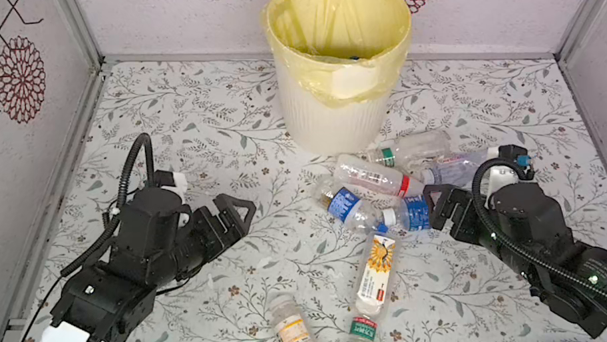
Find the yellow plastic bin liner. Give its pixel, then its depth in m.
(340, 36), 1.079 m
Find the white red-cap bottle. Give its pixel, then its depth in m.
(375, 173), 0.960 m
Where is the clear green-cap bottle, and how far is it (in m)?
(427, 143), 1.075 m
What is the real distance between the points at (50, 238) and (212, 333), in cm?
38.3
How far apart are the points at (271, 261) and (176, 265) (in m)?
0.317
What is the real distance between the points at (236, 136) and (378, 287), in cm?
45.0
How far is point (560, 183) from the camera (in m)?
1.016
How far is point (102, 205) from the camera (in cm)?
97.9
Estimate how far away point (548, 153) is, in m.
1.058
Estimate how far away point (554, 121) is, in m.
1.116
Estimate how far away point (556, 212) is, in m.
0.549
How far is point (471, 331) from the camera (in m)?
0.829
